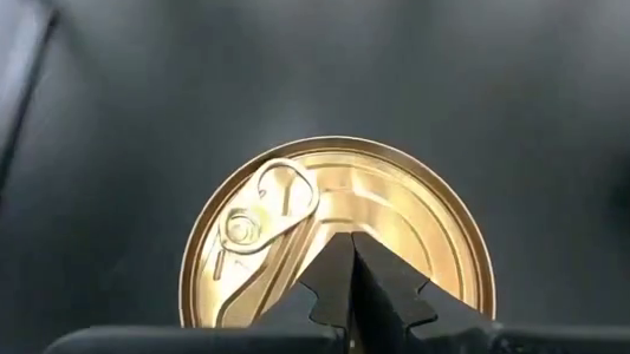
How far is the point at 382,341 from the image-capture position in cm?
7.2

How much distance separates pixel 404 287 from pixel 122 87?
14.7cm

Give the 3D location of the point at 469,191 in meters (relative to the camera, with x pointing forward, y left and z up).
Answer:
(0.151, -0.062, -0.006)

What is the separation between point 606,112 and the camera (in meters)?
0.167

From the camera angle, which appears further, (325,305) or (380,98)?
(380,98)

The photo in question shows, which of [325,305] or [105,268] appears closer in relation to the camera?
[325,305]

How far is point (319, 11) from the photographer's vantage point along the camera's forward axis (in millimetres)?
182

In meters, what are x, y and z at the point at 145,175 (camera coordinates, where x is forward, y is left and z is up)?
(0.149, 0.066, 0.001)

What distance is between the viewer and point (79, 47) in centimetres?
16.9

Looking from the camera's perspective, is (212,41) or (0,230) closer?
(0,230)

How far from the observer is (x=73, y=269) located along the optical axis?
13.5cm

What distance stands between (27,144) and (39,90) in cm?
2.5

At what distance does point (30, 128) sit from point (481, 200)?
0.183 meters

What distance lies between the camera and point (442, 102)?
0.166m

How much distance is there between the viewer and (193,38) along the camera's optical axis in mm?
173

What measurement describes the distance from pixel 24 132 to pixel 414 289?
16.3cm

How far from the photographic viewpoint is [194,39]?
173mm

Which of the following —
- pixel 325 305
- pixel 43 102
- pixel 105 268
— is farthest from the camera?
pixel 43 102

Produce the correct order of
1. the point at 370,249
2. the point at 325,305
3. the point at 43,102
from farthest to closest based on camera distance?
the point at 43,102 > the point at 370,249 > the point at 325,305

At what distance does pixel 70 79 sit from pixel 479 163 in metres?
0.175

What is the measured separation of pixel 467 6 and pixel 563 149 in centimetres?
8.2

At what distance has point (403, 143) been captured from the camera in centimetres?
15.8

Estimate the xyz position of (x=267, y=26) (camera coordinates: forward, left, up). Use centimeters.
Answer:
(17.7, 2.2, 6.9)
